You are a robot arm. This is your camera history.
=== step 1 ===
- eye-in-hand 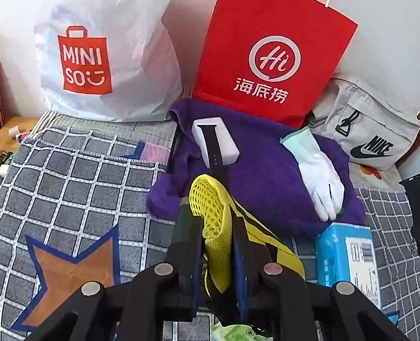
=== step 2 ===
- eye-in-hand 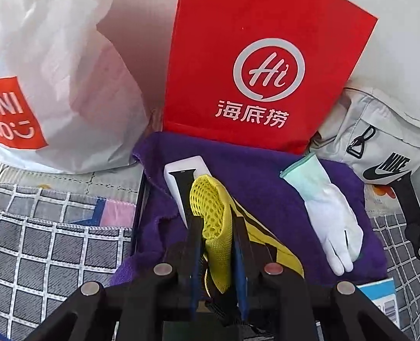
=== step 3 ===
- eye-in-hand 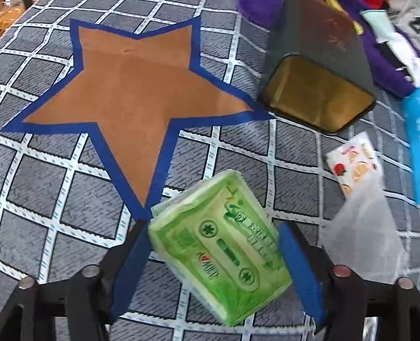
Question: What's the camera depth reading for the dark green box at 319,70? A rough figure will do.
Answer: around 129 mm

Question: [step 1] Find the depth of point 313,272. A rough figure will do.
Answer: around 306 mm

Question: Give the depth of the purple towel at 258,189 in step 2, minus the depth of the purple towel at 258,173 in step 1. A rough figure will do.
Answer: -56 mm

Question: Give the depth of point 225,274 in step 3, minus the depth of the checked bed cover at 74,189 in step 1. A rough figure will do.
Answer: -184 mm

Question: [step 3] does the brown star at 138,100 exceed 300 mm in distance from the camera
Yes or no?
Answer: no

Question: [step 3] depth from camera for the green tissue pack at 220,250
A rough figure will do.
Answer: around 106 mm

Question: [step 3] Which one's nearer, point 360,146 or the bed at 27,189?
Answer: the bed at 27,189

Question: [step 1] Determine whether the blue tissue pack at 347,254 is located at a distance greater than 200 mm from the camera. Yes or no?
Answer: yes

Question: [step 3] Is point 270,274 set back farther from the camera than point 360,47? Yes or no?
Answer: no

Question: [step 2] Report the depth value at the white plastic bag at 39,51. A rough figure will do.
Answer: around 127 mm

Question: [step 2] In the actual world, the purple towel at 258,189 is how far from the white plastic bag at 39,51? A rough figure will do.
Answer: around 308 mm

